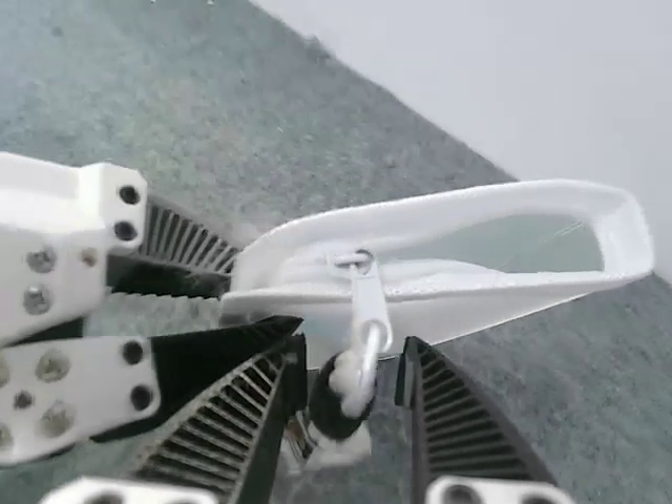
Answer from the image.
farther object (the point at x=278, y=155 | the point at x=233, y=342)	The point at x=278, y=155
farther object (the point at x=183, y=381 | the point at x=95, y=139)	The point at x=95, y=139
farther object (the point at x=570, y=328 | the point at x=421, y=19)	The point at x=421, y=19
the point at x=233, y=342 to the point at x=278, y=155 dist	10.9 inches
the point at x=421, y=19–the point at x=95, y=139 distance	11.9 inches
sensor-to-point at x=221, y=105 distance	16.9 inches
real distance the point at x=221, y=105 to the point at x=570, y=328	13.7 inches
